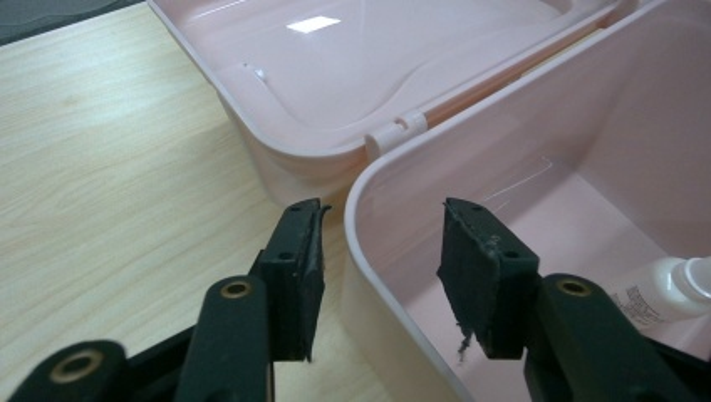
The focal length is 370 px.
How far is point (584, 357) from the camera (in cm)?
5.2
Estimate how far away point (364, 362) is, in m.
0.202
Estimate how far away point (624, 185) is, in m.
0.253
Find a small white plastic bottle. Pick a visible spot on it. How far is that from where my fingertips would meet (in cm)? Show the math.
Where the fingertips would meet: at (386, 225), depth ≈ 11.4 cm
Small white plastic bottle: at (659, 295), depth ≈ 18.6 cm
Forward = object depth - fingertip depth = 18.6 - 11.4 = 7.2 cm
Right of the fingertips ≈ 14.7 cm
Down from the fingertips ≈ 4.1 cm
Distance = √(forward² + right² + down²) = √(7.2² + 14.7² + 4.1²) = 16.9 cm
